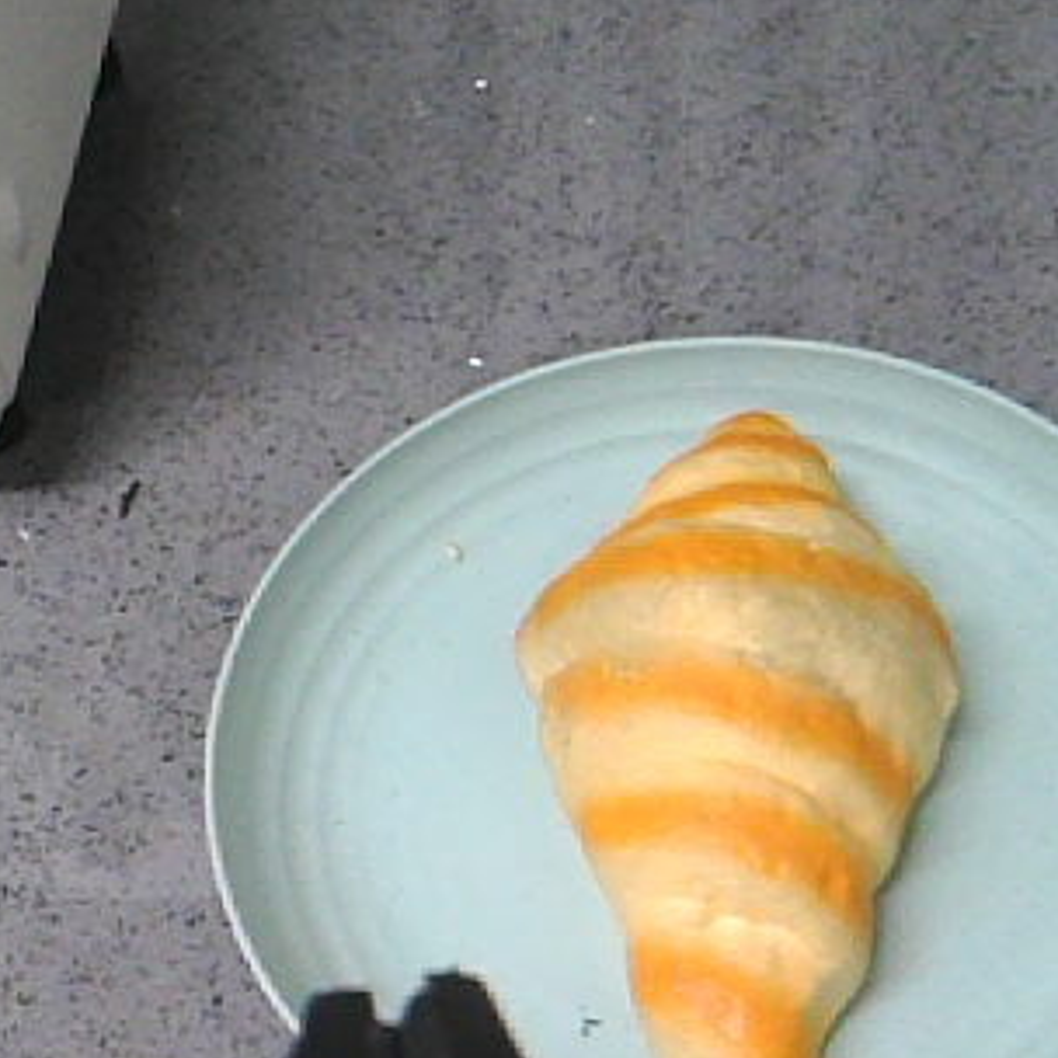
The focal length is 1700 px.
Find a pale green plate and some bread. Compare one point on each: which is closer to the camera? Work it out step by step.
Pale green plate: at (391, 840), depth ≈ 35.0 cm
Bread: at (739, 669), depth ≈ 30.8 cm
Depths: 30.8 < 35.0
Answer: bread
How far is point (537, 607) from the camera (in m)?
0.339
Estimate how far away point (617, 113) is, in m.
0.476
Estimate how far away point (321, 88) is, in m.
0.505
